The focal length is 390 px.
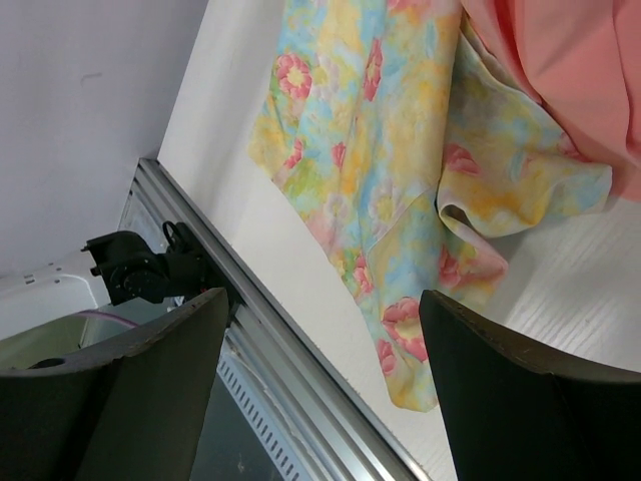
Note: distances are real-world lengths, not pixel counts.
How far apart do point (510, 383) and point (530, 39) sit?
0.766ft

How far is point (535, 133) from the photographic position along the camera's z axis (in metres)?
0.28

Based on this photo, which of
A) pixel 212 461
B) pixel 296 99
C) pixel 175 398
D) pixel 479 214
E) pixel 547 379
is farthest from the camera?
pixel 212 461

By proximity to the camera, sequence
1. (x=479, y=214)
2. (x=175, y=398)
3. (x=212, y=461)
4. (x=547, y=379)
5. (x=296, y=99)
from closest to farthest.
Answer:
(x=547, y=379), (x=175, y=398), (x=479, y=214), (x=296, y=99), (x=212, y=461)

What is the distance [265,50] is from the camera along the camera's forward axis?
510 millimetres

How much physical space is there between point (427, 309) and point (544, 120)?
21.3 cm

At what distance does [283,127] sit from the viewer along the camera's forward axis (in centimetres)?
45.2

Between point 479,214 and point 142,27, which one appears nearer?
point 479,214

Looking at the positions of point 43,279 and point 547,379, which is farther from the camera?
point 43,279

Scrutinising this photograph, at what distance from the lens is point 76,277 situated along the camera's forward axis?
1.468 ft

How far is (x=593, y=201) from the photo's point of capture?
0.825 feet

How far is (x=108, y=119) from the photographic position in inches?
26.47

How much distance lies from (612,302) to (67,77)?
746mm

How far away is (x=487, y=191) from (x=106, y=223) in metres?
0.75

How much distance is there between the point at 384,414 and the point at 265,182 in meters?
0.30

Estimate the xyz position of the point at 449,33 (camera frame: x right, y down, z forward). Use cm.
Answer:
(8.1, -14.0, 25.7)

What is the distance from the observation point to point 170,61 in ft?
2.23

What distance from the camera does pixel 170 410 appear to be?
9.7cm

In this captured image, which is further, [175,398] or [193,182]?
[193,182]

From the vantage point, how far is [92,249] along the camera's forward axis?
18.93 inches

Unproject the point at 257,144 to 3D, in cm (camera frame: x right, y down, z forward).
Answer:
(-8.4, -12.4, 48.1)

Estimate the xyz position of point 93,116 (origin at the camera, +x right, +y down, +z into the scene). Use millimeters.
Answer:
(-392, -219, 655)

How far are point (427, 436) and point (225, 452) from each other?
12.66 inches
